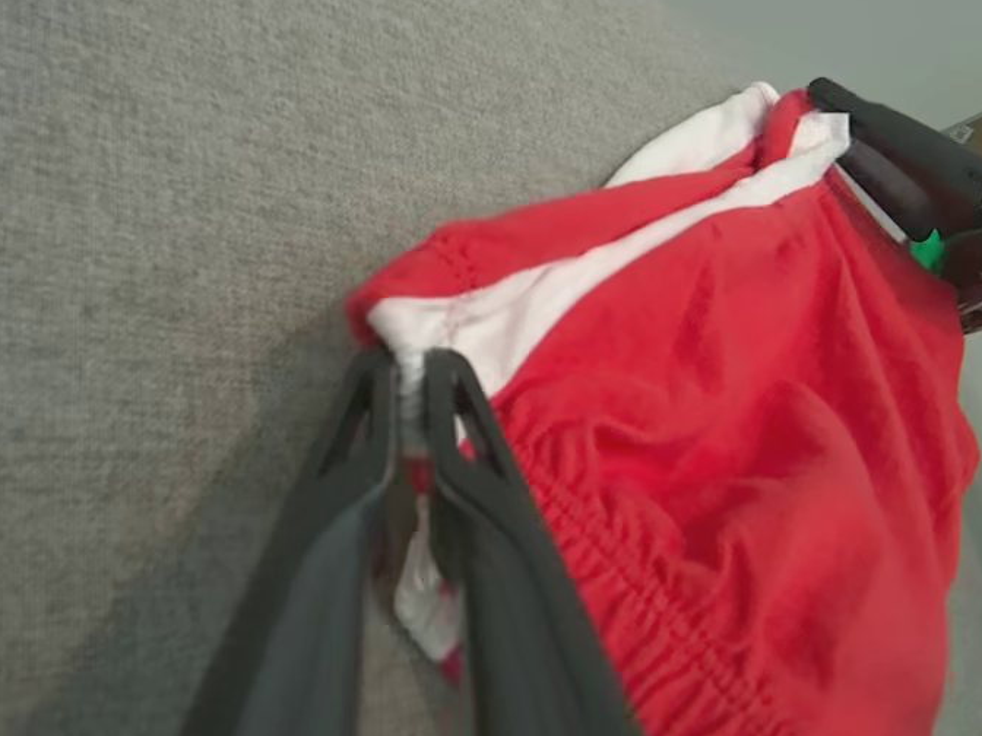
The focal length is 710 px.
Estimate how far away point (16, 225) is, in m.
0.095
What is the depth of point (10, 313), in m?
0.091
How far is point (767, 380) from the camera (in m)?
0.193
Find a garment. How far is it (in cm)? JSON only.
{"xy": [703, 332], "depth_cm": 17.7}
